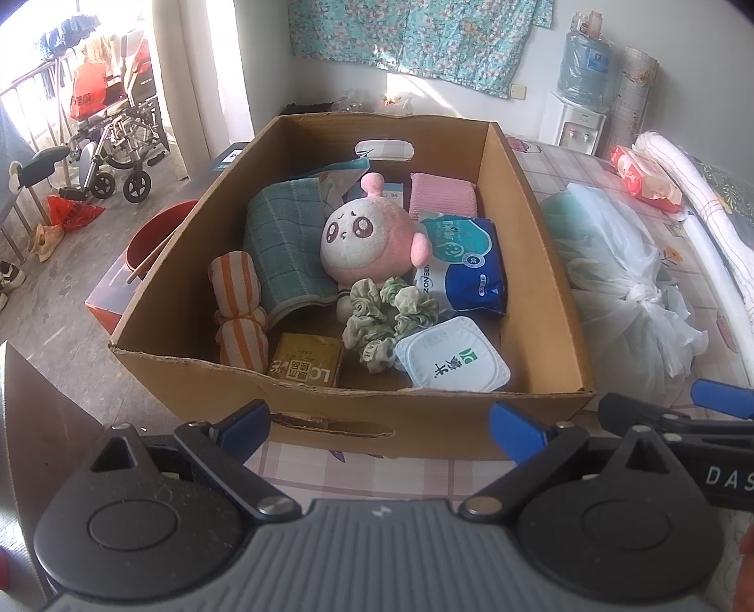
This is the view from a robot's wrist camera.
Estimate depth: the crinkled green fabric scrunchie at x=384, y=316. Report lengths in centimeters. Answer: roughly 28.4 cm
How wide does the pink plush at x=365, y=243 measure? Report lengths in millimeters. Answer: roughly 92 mm
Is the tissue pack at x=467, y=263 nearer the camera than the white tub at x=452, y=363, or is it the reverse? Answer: the white tub
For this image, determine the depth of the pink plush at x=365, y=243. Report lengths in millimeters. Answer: roughly 294 mm
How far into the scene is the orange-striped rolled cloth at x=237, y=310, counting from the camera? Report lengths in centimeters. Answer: roughly 26.3 cm
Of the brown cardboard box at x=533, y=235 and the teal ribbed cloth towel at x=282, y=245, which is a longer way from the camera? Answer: the teal ribbed cloth towel
